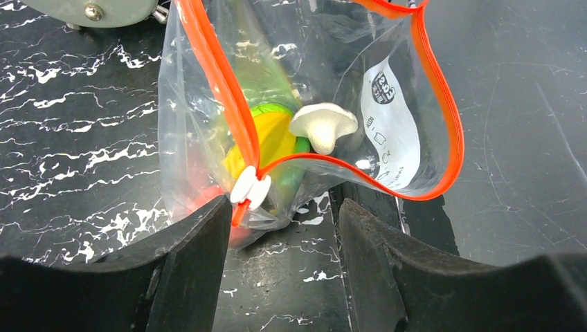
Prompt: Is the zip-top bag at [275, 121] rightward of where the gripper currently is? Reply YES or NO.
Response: NO

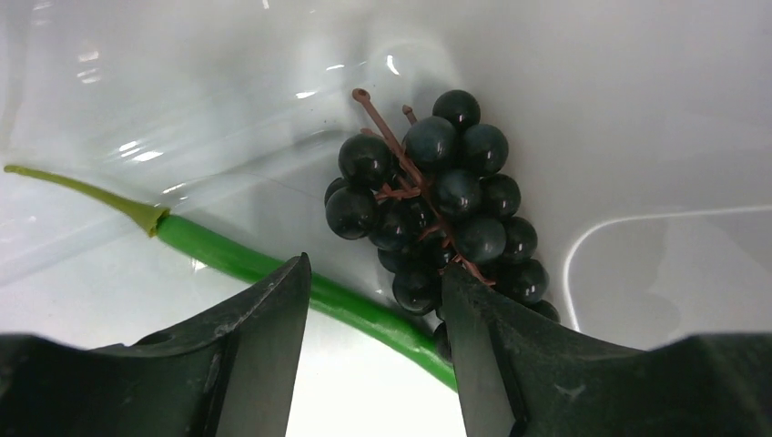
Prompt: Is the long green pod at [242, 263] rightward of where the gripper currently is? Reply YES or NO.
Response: NO

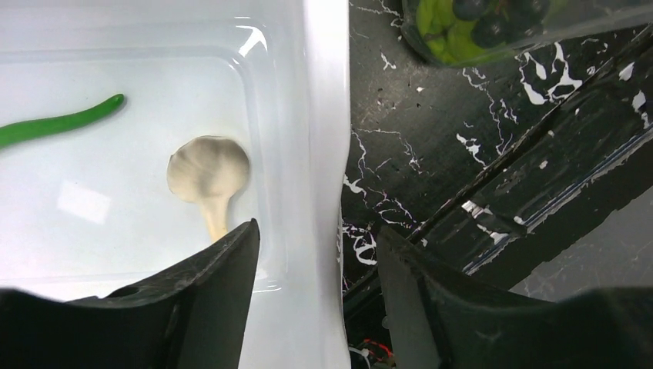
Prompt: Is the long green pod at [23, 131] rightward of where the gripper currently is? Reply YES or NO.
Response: NO

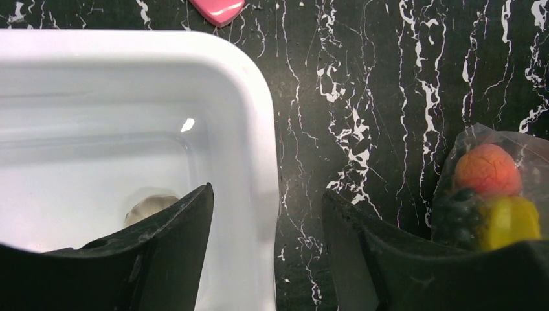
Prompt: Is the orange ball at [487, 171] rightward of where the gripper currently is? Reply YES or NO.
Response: YES

